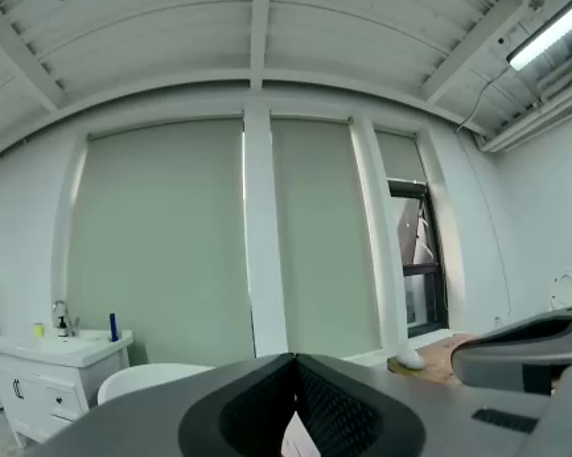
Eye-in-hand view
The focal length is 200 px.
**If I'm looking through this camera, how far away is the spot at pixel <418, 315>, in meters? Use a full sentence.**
The spot at pixel <418, 315> is at a depth of 1.70 metres.

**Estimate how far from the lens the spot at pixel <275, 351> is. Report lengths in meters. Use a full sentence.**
The camera sees the spot at pixel <275, 351> at a depth of 1.11 metres.

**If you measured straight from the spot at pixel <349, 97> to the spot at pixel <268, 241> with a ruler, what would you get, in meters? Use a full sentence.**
The straight-line distance between the spot at pixel <349, 97> and the spot at pixel <268, 241> is 1.62 metres.

